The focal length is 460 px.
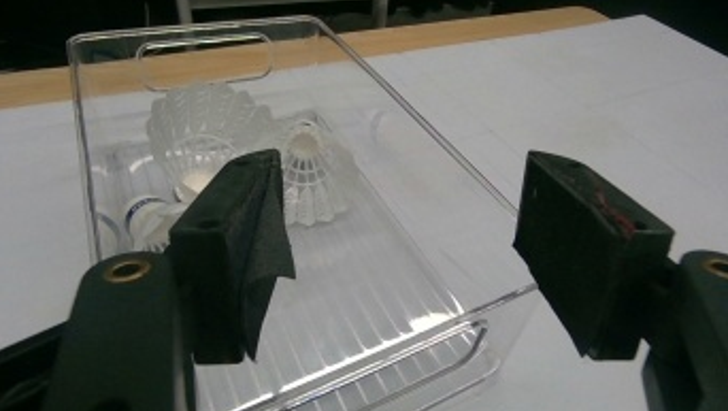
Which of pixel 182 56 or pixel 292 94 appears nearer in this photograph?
pixel 292 94

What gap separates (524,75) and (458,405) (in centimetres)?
36.2

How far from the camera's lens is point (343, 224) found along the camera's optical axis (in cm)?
28.8

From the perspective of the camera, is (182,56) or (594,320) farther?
(182,56)

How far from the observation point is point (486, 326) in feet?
0.56

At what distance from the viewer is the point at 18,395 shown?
6.4 centimetres

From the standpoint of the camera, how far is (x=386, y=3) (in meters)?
1.85

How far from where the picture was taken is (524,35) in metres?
0.54

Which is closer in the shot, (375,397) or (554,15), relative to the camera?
(375,397)

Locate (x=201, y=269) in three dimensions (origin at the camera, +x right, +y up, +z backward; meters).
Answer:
(-0.027, -0.011, -0.077)

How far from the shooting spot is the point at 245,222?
86 mm

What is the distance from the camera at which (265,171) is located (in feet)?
0.33

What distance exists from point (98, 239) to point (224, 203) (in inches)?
4.17

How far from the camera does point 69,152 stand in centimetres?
31.7

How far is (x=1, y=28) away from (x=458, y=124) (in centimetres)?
158.1

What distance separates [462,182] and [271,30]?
0.18m

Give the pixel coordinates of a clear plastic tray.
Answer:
[426,162]

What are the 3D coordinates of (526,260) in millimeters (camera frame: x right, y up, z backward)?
(38, -13, -107)
